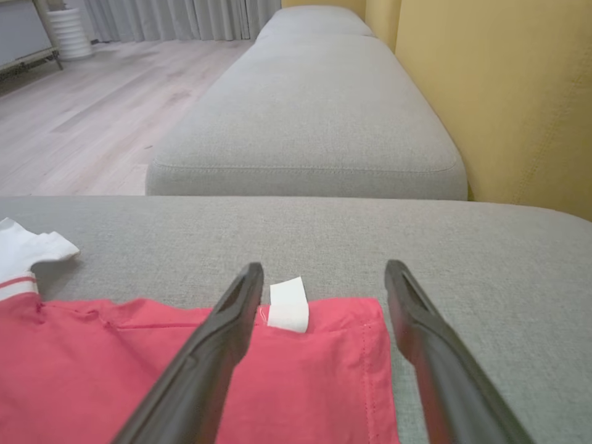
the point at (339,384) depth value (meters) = 0.161
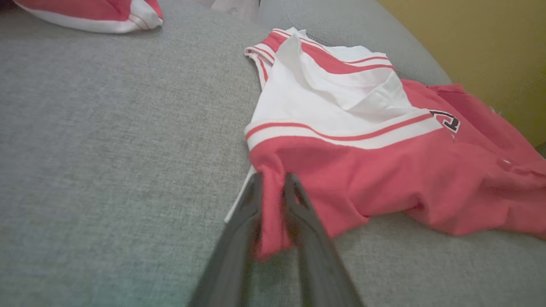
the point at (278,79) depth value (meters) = 0.157
